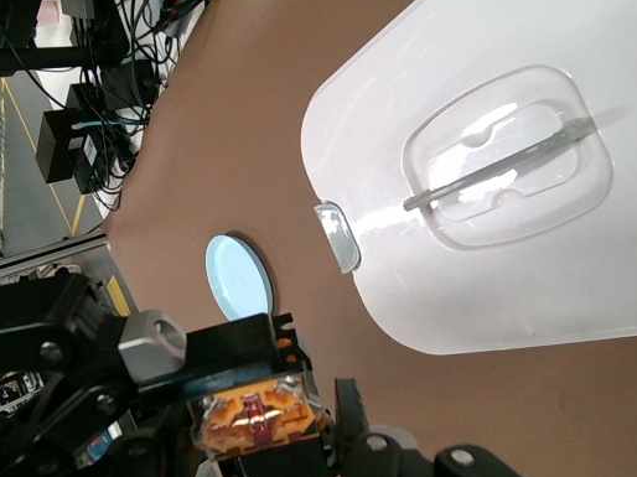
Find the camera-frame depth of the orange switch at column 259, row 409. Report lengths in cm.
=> 13cm
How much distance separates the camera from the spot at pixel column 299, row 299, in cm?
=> 75cm
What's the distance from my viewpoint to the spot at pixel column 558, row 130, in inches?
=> 11in
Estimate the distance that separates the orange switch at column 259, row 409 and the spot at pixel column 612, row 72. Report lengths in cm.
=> 24cm
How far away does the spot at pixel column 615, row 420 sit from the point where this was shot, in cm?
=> 45cm
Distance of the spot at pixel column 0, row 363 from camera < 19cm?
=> Yes
